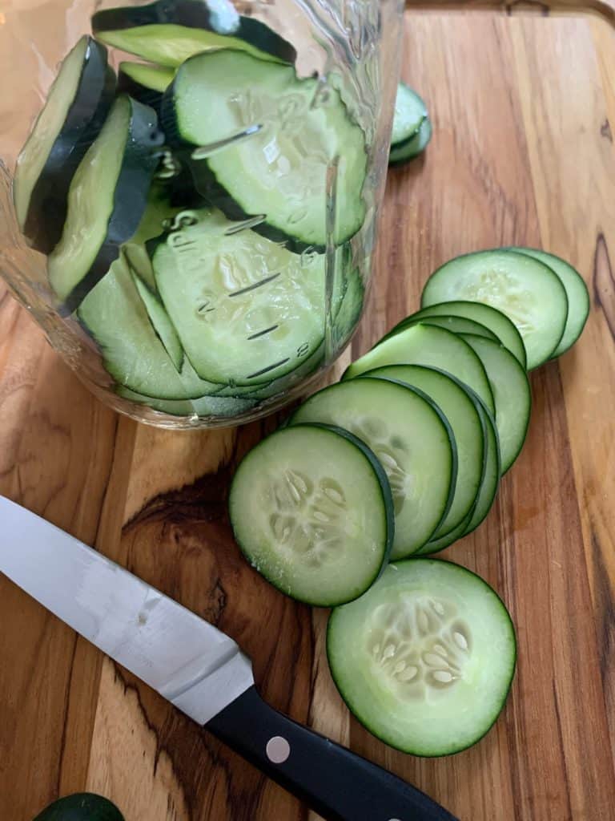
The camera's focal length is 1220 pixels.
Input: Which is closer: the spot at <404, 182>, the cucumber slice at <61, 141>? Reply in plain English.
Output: When the spot at <404, 182> and the cucumber slice at <61, 141> are compared by distance to the camera, the closer is the cucumber slice at <61, 141>.
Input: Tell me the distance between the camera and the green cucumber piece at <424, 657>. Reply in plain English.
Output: The camera is separated from the green cucumber piece at <424, 657> by 307 millimetres.
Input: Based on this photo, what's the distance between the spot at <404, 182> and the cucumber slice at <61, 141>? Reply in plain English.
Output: The Euclidean distance from the spot at <404, 182> to the cucumber slice at <61, 141> measures 151 millimetres.
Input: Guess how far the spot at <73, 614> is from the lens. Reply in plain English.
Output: The range from the camera to the spot at <73, 614> is 316 millimetres.
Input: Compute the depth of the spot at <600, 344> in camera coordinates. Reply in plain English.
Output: From the viewpoint of this photo, the spot at <600, 344> is 370 millimetres away.
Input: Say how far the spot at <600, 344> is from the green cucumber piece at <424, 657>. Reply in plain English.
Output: The estimated distance from the green cucumber piece at <424, 657> to the spot at <600, 344> is 119 millimetres.
